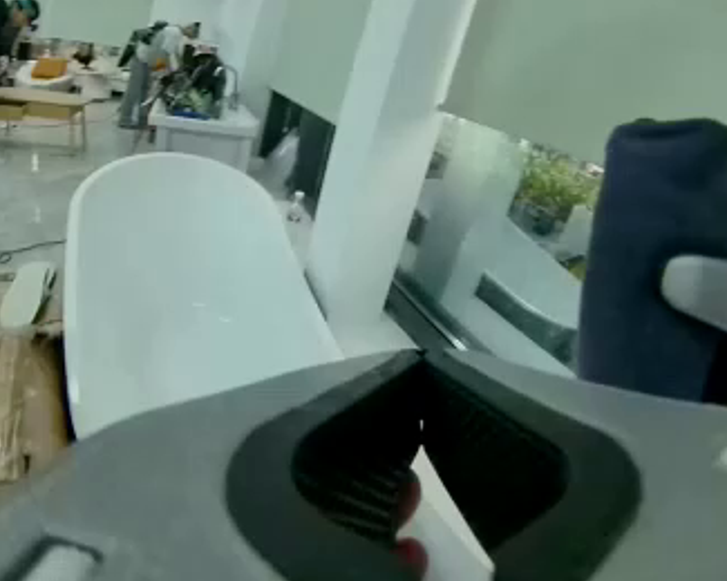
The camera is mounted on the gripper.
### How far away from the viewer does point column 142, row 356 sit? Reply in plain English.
The distance between the lens and point column 142, row 356 is 44.8 inches.

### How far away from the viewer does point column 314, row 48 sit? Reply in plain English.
The distance between the lens and point column 314, row 48 is 53.1 inches.

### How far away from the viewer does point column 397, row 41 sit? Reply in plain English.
The distance between the lens and point column 397, row 41 is 23.9 inches.

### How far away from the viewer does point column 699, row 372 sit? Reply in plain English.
The distance between the lens and point column 699, row 372 is 4.2 inches.

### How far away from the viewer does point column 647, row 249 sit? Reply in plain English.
The distance between the lens and point column 647, row 249 is 4.3 inches.

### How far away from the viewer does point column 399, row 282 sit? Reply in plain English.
The distance between the lens and point column 399, row 282 is 51.0 inches.

